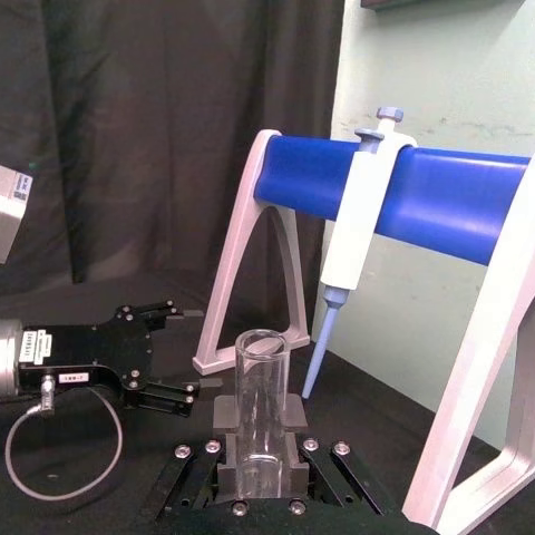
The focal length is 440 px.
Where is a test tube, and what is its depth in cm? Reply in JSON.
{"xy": [261, 348], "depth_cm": 14.0}
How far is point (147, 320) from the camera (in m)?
0.386
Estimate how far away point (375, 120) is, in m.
0.797
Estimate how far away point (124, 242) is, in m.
0.801
